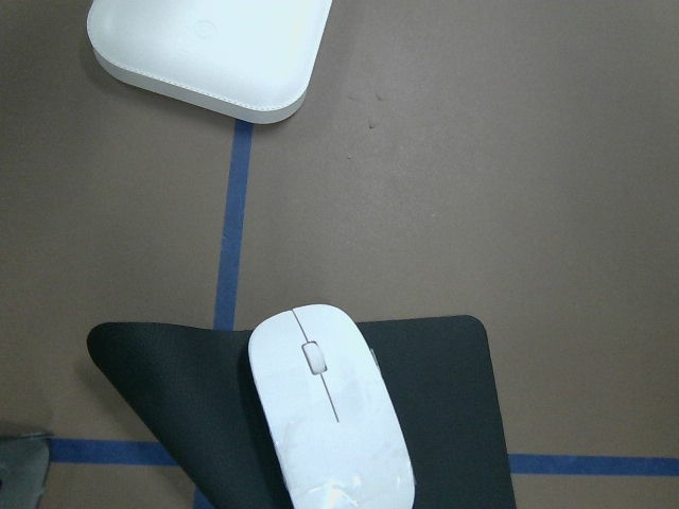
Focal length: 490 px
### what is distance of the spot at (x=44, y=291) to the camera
about 9.1 inches

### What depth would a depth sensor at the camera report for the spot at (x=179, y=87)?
about 10.3 inches

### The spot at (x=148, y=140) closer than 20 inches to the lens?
yes

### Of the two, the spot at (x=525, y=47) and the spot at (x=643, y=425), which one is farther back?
the spot at (x=525, y=47)

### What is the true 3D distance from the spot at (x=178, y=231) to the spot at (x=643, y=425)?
about 11.0 inches

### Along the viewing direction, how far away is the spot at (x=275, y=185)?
about 10.7 inches

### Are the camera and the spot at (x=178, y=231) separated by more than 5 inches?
yes

